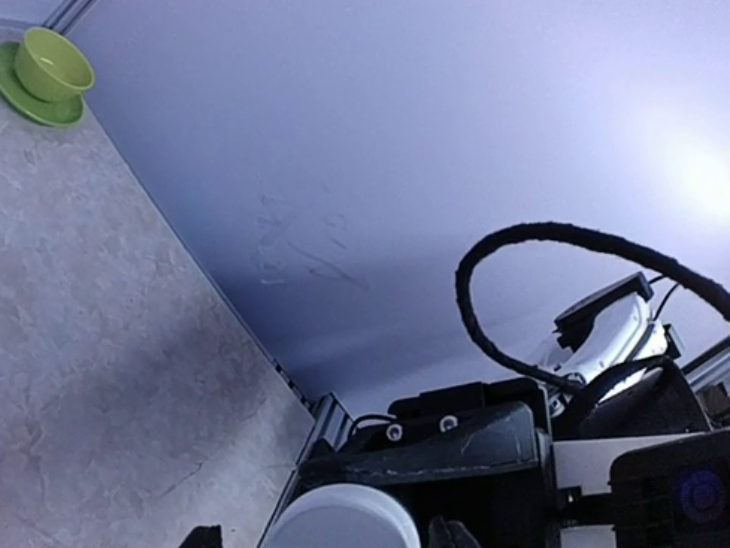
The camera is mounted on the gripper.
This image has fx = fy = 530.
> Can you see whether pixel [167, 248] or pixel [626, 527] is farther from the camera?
pixel [167, 248]
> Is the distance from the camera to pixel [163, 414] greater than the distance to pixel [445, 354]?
no
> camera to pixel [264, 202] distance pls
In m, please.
0.731 m
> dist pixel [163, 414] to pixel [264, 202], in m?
0.360 m
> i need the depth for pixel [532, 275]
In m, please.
0.697 m
